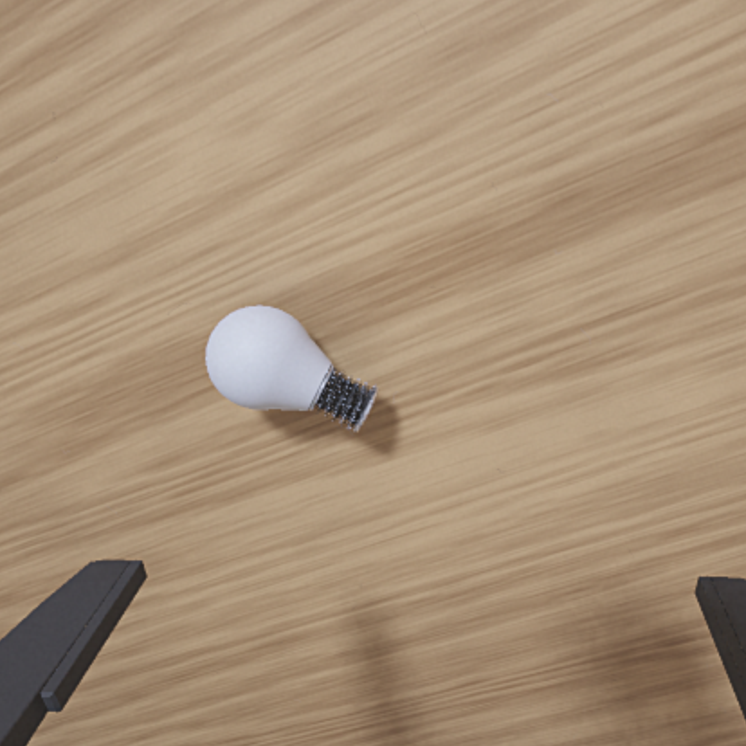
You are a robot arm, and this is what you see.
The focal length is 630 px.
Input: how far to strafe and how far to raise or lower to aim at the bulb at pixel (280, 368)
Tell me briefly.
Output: I'd say 46 mm to the left and 5 mm up.
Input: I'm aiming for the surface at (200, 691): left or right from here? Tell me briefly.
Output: left
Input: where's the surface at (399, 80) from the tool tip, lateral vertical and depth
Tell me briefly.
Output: 12 mm to the left, 80 mm up and 105 mm forward from the fingertips.
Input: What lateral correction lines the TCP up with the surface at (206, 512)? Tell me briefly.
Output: Should be 93 mm to the left.
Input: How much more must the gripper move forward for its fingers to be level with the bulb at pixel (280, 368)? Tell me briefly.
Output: It's 75 mm.
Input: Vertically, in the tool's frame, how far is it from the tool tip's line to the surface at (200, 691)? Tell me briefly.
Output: Approximately 175 mm down.
